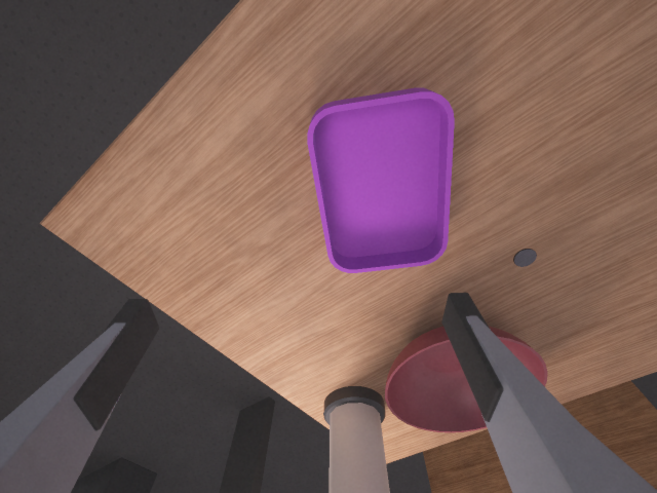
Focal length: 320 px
How much lateral travel brings the tool tip in line with the tray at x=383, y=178 (cm)?
Right 6.3 centimeters.

To center the bowl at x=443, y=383 on the gripper's axis, what sideways and vertical motion is required (cm)?
Right 17.1 centimeters and down 30.4 centimeters.

From where this photo was taken, how far away is the bowl (cm)?
43.7 centimeters.

How far across, left or right, is the coin from the jaws (cm)?
Right 21.8 centimeters.

How far would my fingertips travel in a straight line to get to the surface at x=378, y=267 (cm)?
20.5 centimeters.

What planar nudge makes the fingers point straight at the surface at x=229, y=112 (cm)?
Left 6.8 centimeters and up 3.9 centimeters.

Please estimate how far the coin lies ahead of the gripper tips along its pointing axis. Report lengths in cm.
18.6 centimeters.

